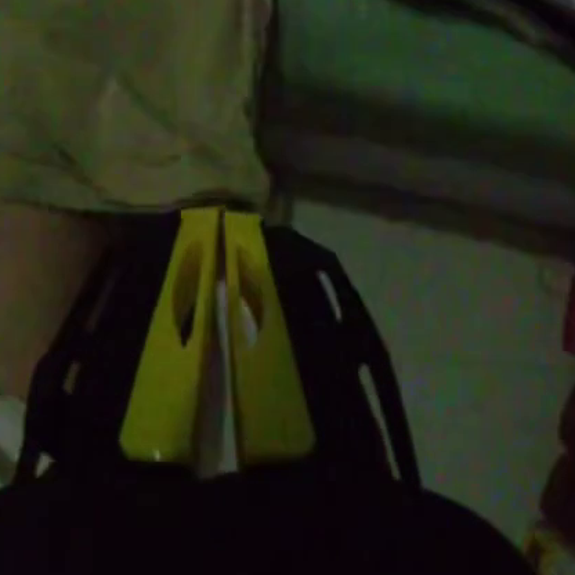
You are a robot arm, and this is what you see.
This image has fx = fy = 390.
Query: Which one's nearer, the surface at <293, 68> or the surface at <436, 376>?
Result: The surface at <293, 68>.
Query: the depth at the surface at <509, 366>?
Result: 883 millimetres.
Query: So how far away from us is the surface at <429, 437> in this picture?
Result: 884 millimetres.
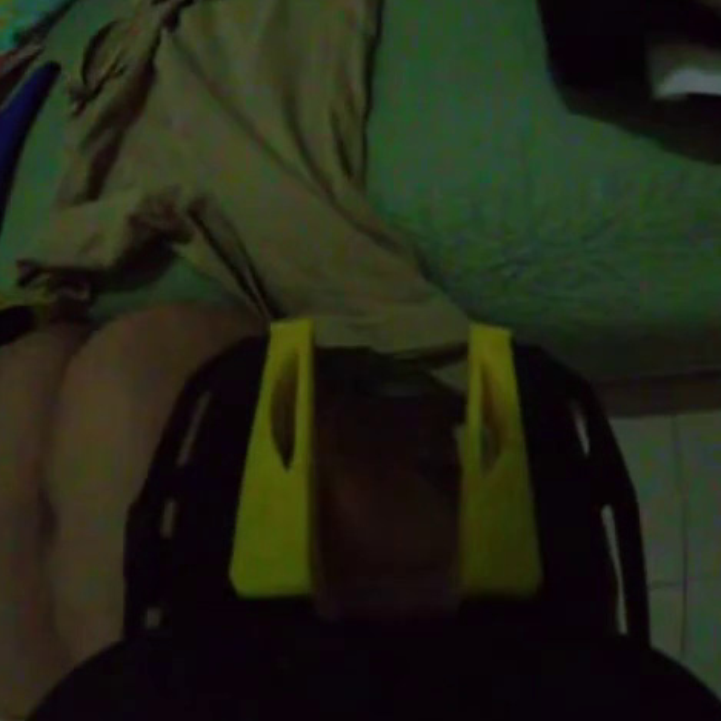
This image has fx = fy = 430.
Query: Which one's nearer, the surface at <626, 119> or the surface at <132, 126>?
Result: The surface at <626, 119>.
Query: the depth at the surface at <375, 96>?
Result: 284 millimetres.
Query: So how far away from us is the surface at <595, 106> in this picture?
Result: 221 millimetres.
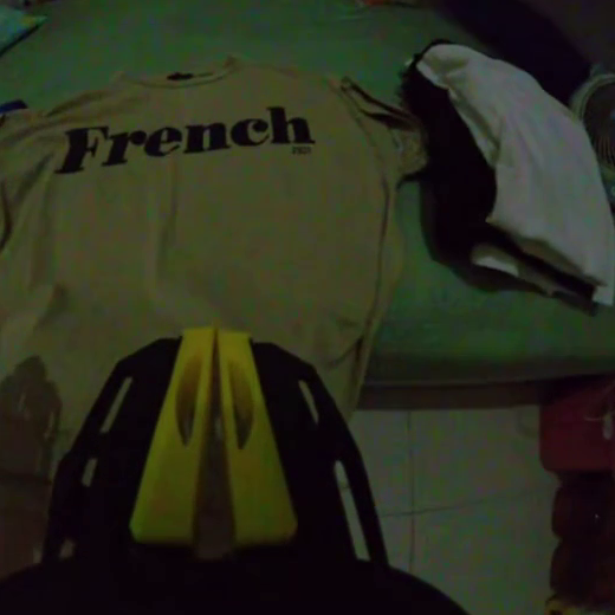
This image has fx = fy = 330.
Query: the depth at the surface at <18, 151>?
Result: 424 millimetres.
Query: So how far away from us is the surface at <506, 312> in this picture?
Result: 466 millimetres.
